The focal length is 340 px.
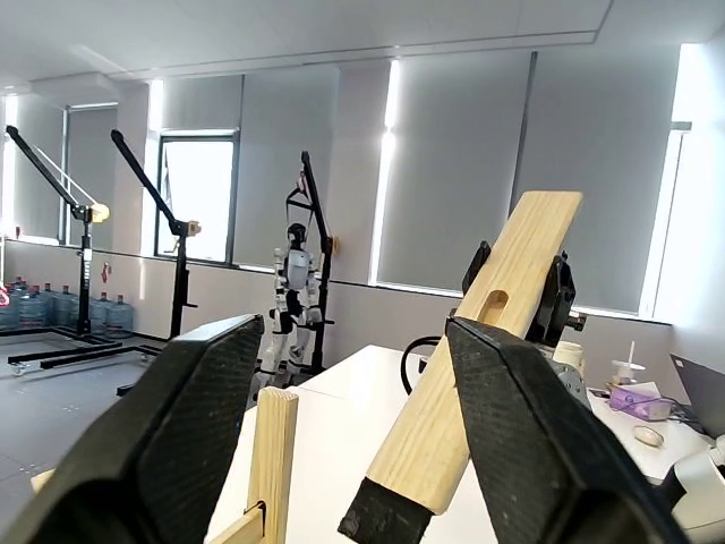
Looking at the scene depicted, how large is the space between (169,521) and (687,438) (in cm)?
126.7

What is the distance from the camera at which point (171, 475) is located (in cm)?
6.2

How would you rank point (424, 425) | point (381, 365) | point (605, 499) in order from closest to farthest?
point (605, 499) < point (424, 425) < point (381, 365)

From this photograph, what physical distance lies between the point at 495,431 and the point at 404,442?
4.14 inches

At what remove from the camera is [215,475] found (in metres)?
0.07

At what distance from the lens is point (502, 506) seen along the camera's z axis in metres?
0.07

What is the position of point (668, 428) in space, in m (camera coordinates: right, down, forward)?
(0.843, 0.362, 0.940)

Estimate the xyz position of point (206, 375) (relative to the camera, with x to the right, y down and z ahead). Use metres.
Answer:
(-0.031, 0.016, 0.069)

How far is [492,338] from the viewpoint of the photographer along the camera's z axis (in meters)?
0.08

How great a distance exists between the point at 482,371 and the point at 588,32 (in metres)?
2.75

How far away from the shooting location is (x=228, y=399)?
0.08 metres

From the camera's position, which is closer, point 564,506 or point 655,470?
point 564,506

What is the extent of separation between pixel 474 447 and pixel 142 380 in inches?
2.86

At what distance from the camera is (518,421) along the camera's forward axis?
0.06 m

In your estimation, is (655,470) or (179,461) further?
(655,470)

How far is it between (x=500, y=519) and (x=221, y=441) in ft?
0.20

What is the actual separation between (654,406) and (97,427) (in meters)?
1.30

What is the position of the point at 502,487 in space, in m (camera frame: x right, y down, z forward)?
(0.028, 0.038, 0.069)

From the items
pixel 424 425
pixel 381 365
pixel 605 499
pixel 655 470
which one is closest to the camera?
pixel 605 499

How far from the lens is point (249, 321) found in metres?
0.09

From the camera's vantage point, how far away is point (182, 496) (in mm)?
65

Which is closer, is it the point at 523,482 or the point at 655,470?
the point at 523,482

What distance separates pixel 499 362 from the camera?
0.230 ft
